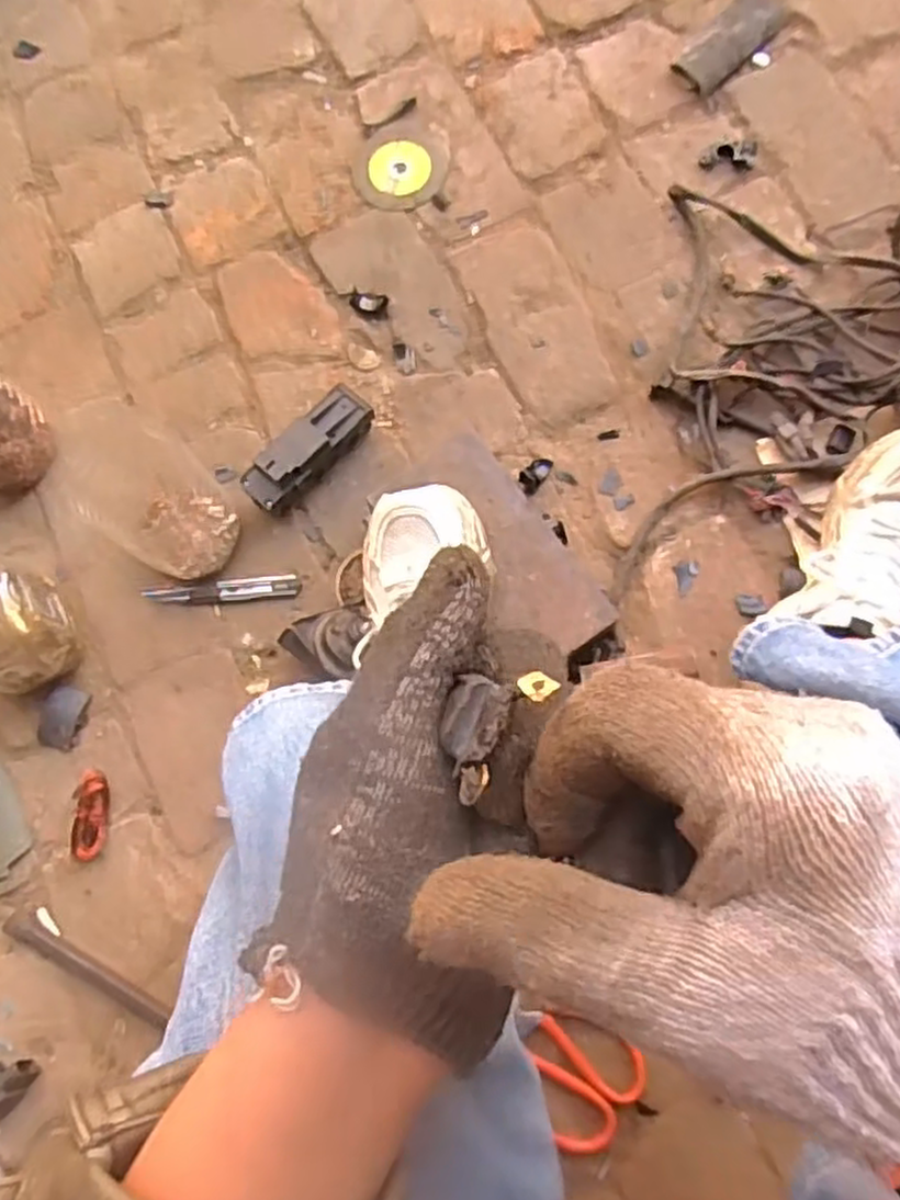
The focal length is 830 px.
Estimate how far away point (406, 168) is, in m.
0.868
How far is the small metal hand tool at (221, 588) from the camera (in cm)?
79.1
